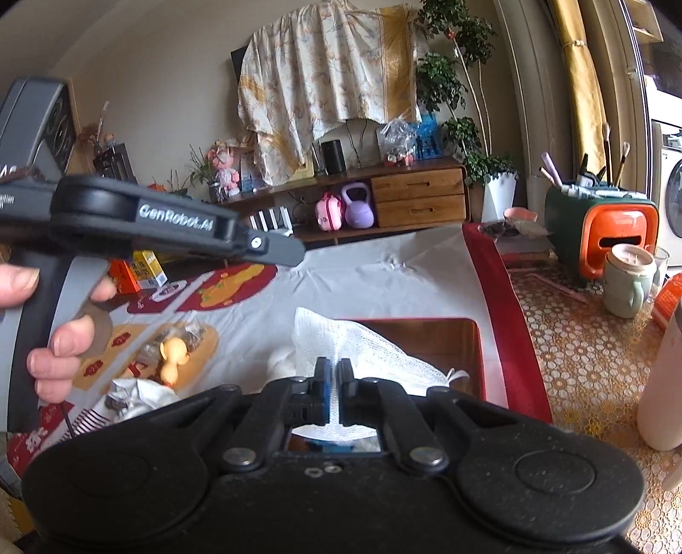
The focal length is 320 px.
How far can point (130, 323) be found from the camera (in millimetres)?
624

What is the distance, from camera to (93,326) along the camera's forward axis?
0.12 metres

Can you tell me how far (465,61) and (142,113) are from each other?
2.34 m

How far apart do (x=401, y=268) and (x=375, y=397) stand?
1.598 feet

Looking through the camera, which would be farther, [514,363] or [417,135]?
[417,135]

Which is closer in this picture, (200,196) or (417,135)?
(417,135)

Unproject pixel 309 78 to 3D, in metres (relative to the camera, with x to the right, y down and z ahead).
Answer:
(-0.147, -1.230, 1.550)

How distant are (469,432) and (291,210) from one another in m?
2.10

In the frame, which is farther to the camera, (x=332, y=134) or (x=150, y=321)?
(x=332, y=134)

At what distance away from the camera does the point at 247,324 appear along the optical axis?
20.26 inches

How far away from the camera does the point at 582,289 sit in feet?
1.26

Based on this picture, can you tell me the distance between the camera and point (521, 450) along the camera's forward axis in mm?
56

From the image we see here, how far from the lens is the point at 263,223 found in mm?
2008

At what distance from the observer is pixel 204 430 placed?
0.229ft

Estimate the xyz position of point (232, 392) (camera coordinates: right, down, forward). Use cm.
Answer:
(-3.2, 3.2, 9.2)

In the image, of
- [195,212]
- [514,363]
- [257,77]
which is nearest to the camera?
[195,212]

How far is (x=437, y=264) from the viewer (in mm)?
513

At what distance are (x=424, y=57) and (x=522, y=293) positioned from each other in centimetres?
153.5

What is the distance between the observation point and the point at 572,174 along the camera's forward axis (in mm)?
1197

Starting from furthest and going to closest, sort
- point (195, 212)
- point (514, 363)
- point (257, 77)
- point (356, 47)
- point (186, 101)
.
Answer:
point (186, 101), point (257, 77), point (356, 47), point (514, 363), point (195, 212)

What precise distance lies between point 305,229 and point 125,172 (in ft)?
5.70

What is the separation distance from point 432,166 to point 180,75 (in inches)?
74.67

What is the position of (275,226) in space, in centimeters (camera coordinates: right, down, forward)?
(-38.4, -41.5, 202.6)
